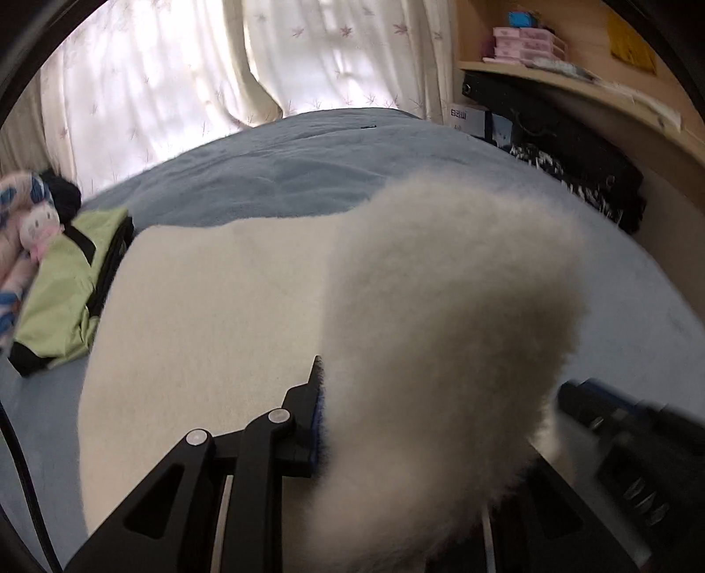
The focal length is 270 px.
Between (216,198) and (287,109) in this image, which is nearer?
(216,198)

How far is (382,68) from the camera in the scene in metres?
0.814

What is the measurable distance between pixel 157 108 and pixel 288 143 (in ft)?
2.364

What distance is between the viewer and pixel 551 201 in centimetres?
33.3

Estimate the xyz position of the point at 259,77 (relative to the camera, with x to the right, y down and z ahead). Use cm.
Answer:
(-33.9, -81.8, 71.4)

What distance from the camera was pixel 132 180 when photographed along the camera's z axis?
700 mm

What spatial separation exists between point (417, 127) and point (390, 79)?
1.616 ft

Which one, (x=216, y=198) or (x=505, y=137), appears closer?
(x=216, y=198)

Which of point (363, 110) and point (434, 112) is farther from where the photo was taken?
point (434, 112)

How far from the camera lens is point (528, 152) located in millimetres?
659

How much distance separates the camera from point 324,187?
15.10 inches

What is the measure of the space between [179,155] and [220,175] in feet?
1.833

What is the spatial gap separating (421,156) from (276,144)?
1.206 feet

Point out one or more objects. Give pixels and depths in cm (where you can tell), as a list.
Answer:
- wooden shelf (573, 84)
- soft toy (40, 229)
- cream fluffy garment (212, 309)
- blue bed (287, 176): 43.0 cm

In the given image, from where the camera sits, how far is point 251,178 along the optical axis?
441 millimetres

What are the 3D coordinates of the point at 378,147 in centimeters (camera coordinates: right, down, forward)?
(5.7, -31.3, 50.1)

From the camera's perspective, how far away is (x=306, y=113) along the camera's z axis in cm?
85.9

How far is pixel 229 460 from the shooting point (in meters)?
0.059
